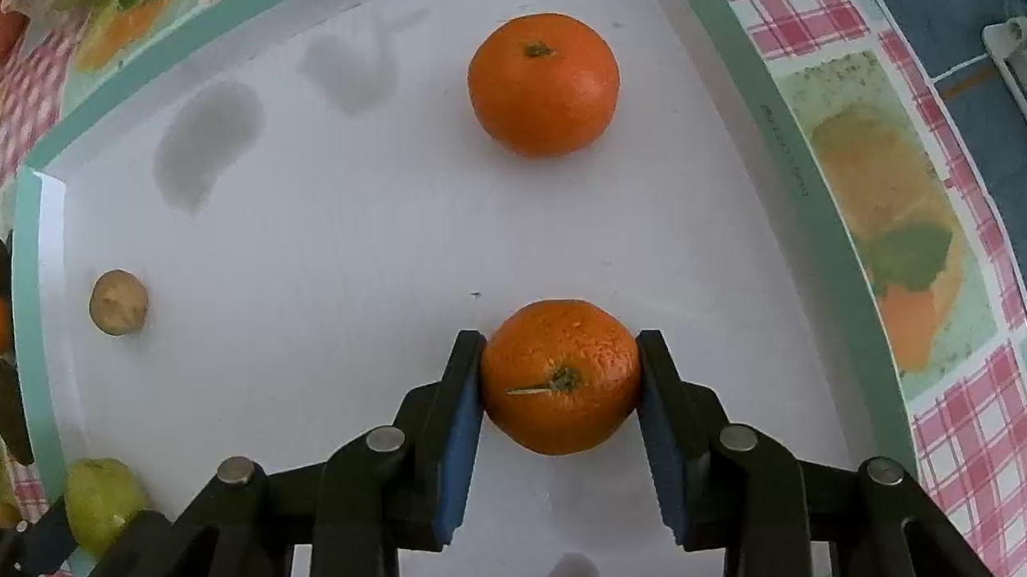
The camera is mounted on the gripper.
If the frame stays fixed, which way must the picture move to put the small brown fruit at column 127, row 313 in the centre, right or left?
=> Right.
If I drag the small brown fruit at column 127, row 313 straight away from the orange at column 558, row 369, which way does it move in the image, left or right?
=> Left.
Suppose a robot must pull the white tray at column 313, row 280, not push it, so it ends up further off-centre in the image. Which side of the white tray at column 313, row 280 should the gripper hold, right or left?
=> Left.
